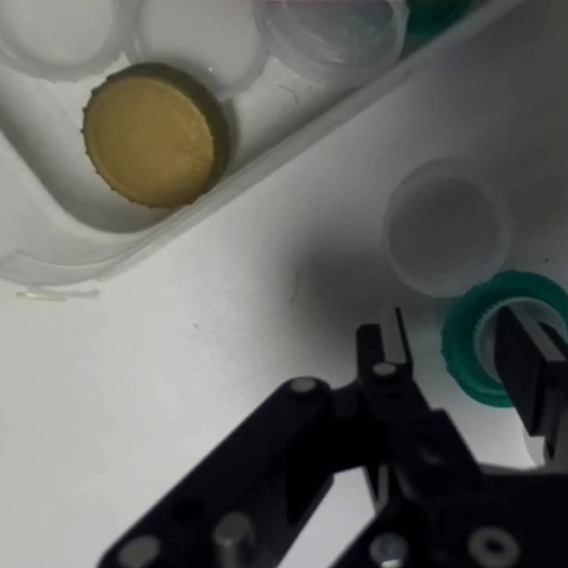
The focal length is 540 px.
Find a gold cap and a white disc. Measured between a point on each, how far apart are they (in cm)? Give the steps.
Gold cap: pixel (147, 134), depth ≈ 14.6 cm
White disc: pixel (446, 229), depth ≈ 17.6 cm
Difference in the image plane ≈ 8.9 cm
Depth difference = 17.6 - 14.6 = 3.0 cm
Total distance = √(difference in the image plane² + depth difference²) = √(8.9² + 3.0²) = 9.4 cm
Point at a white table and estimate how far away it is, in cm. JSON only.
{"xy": [88, 441], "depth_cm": 18.3}
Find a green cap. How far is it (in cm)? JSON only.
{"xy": [471, 332], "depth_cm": 17.4}
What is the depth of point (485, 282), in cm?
17.6
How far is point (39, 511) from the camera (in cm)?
18.7
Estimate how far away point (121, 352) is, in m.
0.177
